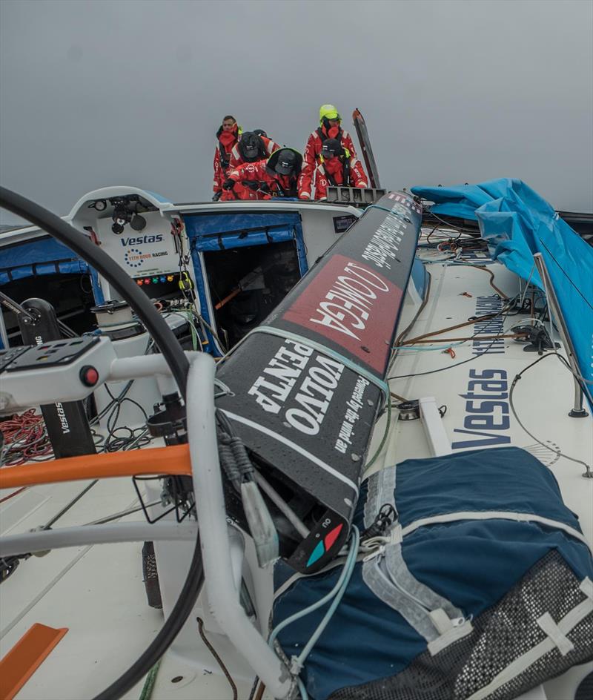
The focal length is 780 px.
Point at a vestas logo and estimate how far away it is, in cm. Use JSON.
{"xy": [485, 410], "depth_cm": 350.4}
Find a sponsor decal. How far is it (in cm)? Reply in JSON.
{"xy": [350, 309], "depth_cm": 326.6}
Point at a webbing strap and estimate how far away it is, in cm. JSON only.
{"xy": [327, 352], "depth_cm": 288.4}
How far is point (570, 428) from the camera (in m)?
3.246
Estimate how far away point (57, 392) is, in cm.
209.0
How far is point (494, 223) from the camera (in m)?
4.304
